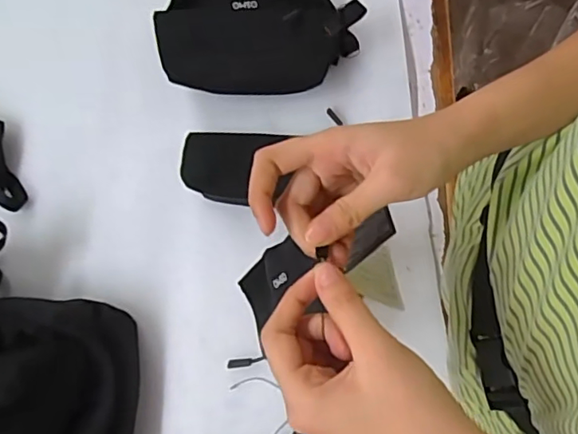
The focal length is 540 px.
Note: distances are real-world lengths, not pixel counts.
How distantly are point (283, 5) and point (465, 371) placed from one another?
0.41 m

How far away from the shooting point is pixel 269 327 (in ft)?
0.97

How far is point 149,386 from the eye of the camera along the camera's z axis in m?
0.58

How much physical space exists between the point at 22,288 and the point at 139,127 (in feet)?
0.67

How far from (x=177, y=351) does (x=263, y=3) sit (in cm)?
37.4

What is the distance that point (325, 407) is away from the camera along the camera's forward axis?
10.43 inches

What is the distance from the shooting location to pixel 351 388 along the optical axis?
0.27m

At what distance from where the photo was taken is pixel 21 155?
636 millimetres

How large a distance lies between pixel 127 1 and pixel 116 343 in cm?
38.6

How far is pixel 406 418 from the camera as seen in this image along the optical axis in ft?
0.83

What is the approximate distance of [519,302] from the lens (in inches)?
12.59

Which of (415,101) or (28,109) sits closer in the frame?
(415,101)

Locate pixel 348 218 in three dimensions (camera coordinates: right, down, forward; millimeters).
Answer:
(36, 0, 307)

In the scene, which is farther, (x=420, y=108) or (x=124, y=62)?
(x=124, y=62)

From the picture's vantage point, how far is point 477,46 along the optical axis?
1081 millimetres

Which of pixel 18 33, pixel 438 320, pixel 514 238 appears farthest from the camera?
pixel 18 33

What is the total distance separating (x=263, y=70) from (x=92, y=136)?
0.664 ft

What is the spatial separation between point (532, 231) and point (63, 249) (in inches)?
18.91

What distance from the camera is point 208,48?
582mm

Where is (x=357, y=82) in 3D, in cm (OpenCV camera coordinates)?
(7.8, -14.9, 58.2)

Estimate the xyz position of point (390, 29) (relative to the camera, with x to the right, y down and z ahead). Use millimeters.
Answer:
(115, -211, 584)

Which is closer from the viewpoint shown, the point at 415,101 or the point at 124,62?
the point at 415,101

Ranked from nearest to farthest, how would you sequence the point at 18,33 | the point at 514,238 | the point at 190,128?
the point at 514,238
the point at 190,128
the point at 18,33
